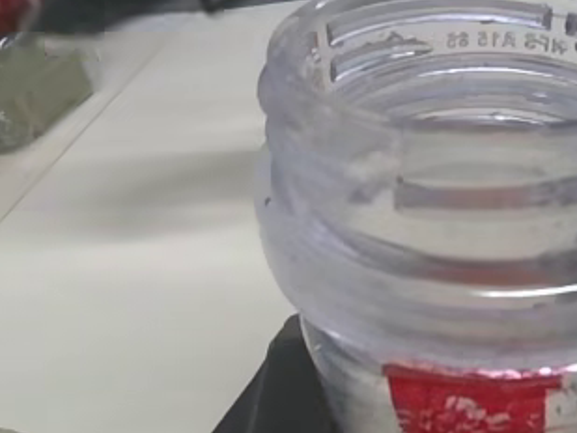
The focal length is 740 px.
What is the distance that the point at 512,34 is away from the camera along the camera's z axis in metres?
0.07

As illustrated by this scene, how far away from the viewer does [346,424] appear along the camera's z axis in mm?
63

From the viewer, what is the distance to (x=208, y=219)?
1.345 feet

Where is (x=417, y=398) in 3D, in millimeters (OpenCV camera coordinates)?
(10, 14, 56)

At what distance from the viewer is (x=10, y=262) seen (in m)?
0.42

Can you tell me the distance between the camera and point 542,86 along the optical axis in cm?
7.0

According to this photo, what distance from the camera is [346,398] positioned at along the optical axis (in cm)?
6.2

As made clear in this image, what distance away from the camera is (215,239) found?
1.279 feet

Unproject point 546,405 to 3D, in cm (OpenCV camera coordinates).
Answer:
(2.0, 1.4, 5.4)

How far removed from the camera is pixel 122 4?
14.03 inches

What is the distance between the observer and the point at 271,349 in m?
0.07

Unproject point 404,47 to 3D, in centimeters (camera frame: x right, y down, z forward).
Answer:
(1.1, -1.6, 7.1)
